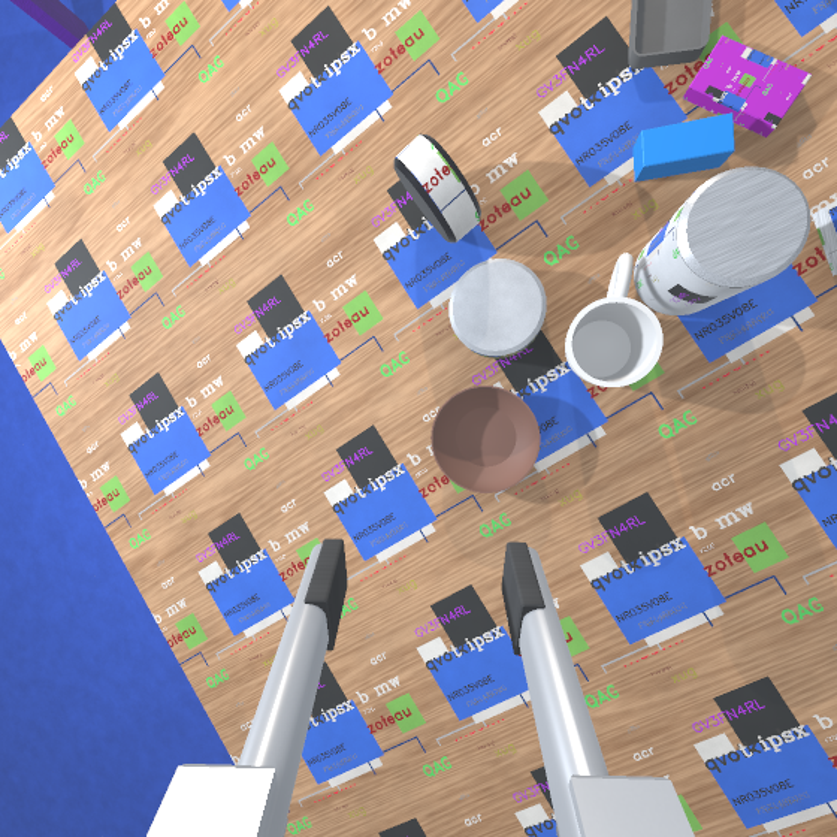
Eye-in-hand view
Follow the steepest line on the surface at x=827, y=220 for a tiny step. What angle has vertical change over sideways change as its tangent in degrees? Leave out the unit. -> 90
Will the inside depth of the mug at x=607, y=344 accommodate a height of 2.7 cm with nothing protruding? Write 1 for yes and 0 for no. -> 1
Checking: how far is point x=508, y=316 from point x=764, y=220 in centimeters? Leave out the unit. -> 17.6
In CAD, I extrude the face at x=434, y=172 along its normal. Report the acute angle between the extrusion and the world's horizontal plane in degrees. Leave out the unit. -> 81
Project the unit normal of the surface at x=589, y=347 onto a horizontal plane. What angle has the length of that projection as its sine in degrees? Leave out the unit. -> 0
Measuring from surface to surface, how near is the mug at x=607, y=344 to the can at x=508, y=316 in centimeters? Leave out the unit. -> 2.2
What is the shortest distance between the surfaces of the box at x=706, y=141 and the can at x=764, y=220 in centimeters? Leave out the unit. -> 4.7
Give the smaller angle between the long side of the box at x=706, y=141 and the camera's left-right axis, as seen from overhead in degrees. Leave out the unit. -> 4
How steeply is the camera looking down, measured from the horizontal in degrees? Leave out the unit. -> 77
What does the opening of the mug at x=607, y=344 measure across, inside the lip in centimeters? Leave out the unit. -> 6.2
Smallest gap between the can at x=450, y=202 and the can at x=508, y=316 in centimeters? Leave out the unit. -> 2.6
